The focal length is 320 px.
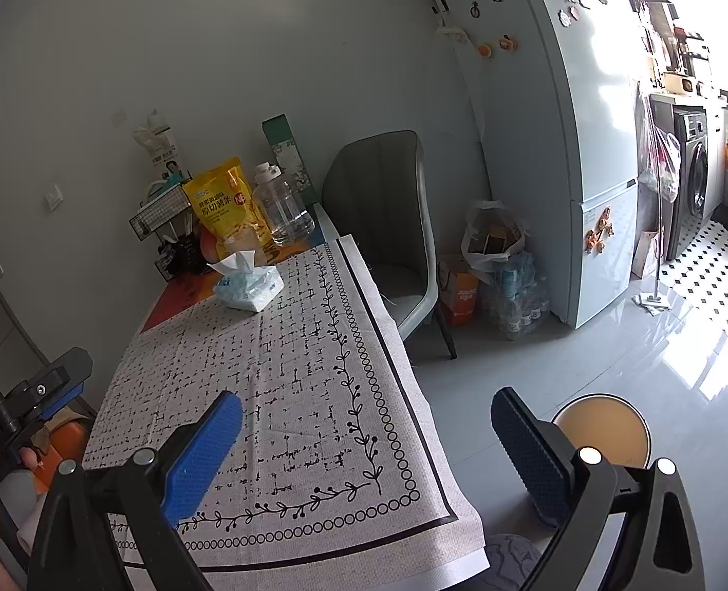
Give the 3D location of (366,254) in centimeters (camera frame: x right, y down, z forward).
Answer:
(0.8, -15.6, 121.7)

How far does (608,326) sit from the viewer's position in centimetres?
106.4

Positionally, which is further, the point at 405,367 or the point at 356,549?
the point at 405,367

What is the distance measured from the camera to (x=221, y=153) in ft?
3.284

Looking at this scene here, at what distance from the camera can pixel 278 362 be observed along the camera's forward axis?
0.456 meters

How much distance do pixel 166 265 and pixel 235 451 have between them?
0.943 metres

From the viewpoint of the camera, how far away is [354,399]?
0.358 m

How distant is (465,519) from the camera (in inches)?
8.69

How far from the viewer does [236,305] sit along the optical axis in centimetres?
62.3

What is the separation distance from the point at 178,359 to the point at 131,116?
984mm

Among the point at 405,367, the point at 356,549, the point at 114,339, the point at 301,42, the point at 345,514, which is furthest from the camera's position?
the point at 114,339

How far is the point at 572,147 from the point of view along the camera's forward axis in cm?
73.1

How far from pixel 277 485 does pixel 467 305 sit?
3.946 ft

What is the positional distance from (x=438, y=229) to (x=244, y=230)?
0.881 meters

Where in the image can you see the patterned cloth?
(283, 411)

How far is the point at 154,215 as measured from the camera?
92.2 cm

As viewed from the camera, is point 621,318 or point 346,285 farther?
point 621,318

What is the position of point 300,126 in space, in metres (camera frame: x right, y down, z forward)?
(-0.234, -0.625, 1.031)
